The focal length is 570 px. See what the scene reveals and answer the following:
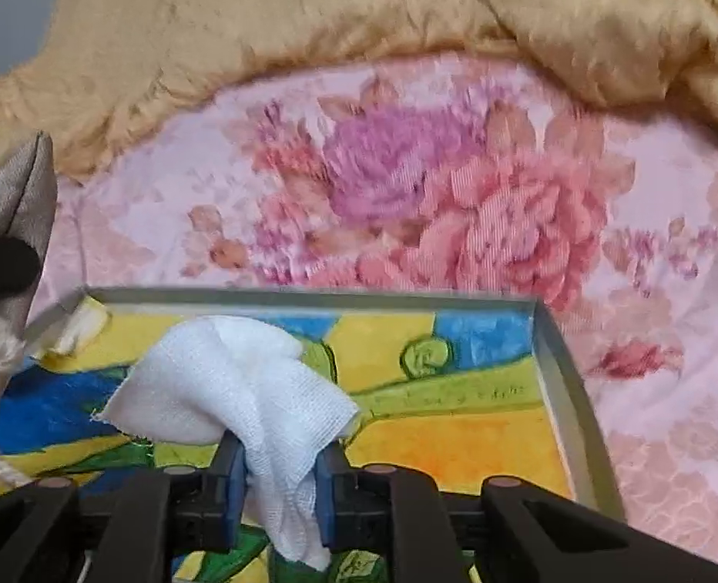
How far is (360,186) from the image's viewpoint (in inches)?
17.84

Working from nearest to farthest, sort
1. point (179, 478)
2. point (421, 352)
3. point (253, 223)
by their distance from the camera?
point (179, 478), point (421, 352), point (253, 223)

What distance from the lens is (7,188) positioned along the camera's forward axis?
16.1cm

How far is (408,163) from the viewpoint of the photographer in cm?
44.8

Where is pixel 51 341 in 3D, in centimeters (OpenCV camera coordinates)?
(-21.7, 3.5, 36.2)

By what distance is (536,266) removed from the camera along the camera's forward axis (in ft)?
1.312

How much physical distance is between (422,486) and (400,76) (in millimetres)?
463

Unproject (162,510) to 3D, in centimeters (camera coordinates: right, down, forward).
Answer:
(-2.8, 3.2, 7.6)

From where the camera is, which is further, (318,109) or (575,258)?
(318,109)

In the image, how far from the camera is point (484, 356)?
36.0 cm

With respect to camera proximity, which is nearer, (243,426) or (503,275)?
(243,426)

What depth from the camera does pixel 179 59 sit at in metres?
0.567

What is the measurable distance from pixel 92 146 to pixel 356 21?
1.042 feet

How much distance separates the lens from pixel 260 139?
493 mm

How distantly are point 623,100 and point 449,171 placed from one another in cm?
16.0

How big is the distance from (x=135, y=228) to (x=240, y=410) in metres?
0.383

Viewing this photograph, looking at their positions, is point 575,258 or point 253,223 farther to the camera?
point 253,223

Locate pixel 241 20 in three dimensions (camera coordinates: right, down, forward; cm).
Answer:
(-11.8, -29.2, 55.5)

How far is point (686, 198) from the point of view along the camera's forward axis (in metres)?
0.397

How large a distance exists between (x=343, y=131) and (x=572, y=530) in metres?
0.436

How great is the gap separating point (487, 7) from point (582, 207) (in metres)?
0.215

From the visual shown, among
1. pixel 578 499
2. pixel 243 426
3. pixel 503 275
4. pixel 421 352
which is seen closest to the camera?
pixel 243 426

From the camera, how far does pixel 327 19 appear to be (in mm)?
502
